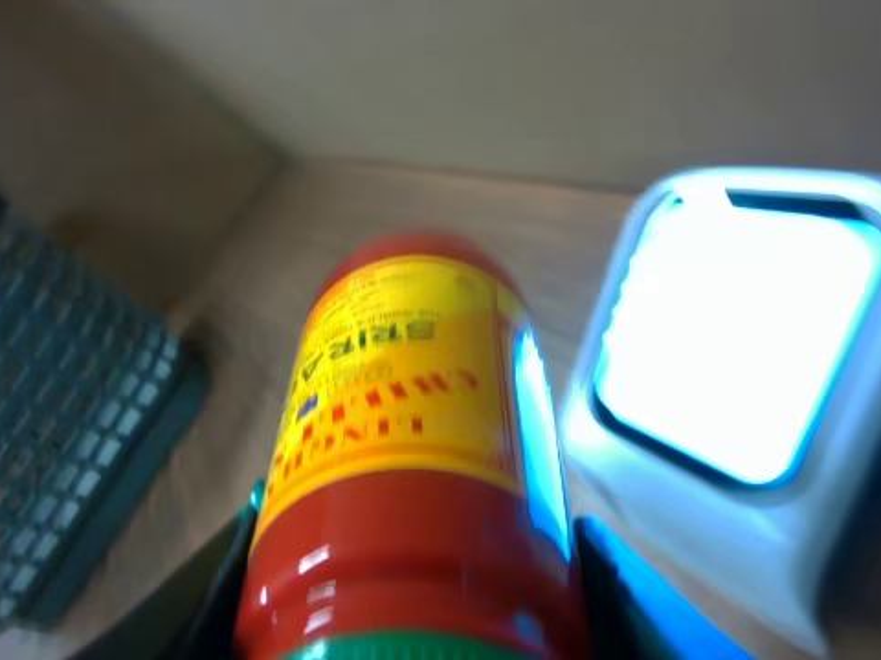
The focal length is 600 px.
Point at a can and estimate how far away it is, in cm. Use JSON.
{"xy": [410, 558], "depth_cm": 6.6}
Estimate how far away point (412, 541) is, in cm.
6.8
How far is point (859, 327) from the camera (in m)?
0.147
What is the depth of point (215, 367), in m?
0.651
